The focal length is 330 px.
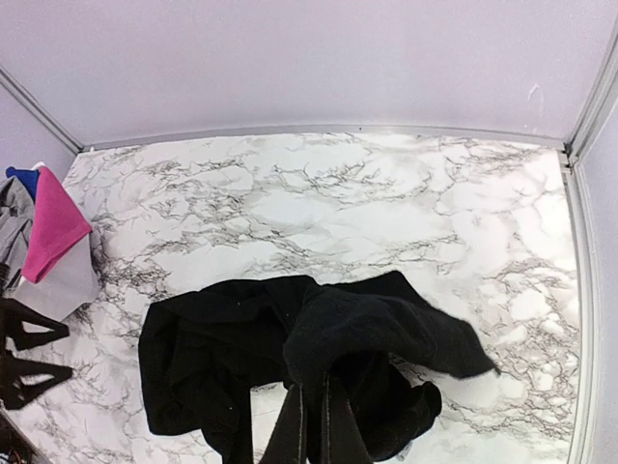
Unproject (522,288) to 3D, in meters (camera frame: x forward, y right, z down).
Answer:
(0.348, 0.277, 0.073)

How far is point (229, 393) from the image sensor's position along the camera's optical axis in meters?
0.355

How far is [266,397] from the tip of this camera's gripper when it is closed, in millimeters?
325

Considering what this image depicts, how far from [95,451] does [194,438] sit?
21.1cm

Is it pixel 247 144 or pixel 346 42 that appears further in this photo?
pixel 247 144

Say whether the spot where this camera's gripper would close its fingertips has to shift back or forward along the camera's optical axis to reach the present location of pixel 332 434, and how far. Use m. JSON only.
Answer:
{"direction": "back", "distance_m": 0.030}

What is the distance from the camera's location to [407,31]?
364 millimetres

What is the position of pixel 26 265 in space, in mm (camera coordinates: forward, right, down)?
(359, -389, 50)

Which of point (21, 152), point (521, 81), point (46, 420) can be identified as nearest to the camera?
point (521, 81)

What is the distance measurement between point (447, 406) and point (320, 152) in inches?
16.20

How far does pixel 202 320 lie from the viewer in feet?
1.221

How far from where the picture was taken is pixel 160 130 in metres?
0.673

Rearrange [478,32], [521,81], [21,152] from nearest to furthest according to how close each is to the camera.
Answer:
[478,32] → [521,81] → [21,152]

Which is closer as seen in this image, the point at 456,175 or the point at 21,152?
the point at 456,175

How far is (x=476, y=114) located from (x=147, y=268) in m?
0.594

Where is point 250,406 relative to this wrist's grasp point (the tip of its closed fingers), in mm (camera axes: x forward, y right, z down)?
(269, -62, 162)

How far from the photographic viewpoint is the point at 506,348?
324 mm

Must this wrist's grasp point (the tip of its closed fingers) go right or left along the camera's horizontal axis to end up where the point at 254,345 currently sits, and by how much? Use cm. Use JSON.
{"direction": "left", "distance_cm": 5.6}

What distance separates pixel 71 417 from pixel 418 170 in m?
0.712

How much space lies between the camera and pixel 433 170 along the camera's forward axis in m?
0.458

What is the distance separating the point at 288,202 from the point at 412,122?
0.243 meters

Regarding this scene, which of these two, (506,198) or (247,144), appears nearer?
(506,198)

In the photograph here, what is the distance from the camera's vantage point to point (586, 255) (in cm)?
34.1

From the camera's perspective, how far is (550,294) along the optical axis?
13.09 inches

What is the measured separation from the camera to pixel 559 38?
286 mm

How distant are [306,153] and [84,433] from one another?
61.3cm

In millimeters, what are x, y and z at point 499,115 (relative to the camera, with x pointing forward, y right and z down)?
(439, 313, -179)
